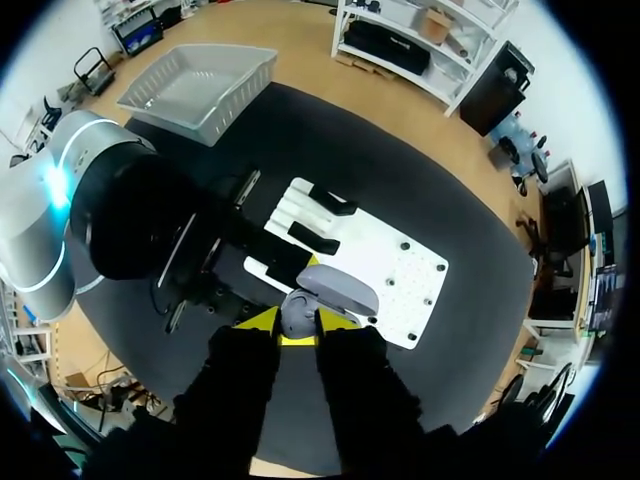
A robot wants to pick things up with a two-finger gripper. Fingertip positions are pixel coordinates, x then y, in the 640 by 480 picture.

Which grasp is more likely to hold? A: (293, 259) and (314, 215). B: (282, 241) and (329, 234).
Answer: A

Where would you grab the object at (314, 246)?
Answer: [[305, 254], [318, 228]]

